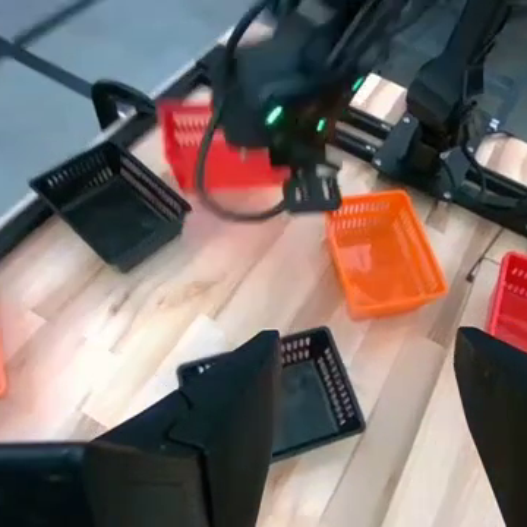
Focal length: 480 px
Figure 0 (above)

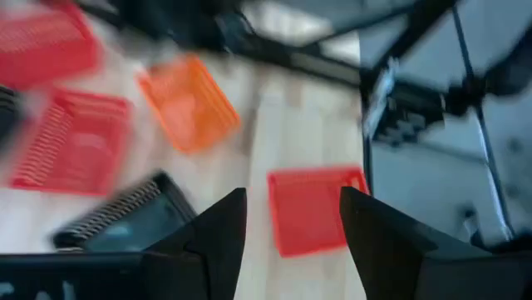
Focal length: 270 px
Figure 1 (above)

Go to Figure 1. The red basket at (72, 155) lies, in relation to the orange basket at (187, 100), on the left side of it in the image.
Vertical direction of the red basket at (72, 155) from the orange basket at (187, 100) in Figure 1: down
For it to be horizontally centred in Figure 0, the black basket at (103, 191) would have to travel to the right.
